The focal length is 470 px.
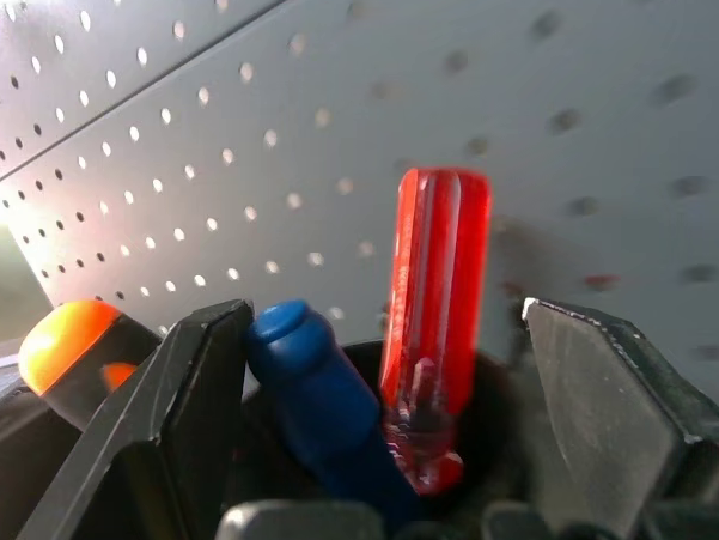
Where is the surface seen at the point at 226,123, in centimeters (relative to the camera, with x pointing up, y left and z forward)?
(6.5, 5.9, 20.9)

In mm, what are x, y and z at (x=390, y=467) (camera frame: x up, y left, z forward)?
(-43, -7, 102)

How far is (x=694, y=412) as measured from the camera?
2.47 inches

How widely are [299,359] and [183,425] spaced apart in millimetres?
29

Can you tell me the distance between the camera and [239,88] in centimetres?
19.9

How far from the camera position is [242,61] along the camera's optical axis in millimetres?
193

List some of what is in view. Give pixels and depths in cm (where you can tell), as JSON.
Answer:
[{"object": "blue screwdriver", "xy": [316, 398], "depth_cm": 9.7}, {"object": "orange handle", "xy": [72, 350]}, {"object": "red screwdriver", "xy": [430, 333]}, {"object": "dark cup", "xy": [497, 446]}]

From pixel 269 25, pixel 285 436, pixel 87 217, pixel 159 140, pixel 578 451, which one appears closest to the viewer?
pixel 578 451

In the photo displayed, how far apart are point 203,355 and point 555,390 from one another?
66mm

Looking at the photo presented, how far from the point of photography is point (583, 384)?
82mm

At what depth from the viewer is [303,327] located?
9.4 centimetres

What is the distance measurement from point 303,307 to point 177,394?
0.036m

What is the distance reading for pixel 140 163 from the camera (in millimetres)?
238

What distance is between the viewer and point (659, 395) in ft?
0.215

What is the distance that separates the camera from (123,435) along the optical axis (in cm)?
6.1

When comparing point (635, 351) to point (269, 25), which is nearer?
point (635, 351)

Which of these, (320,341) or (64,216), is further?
(64,216)
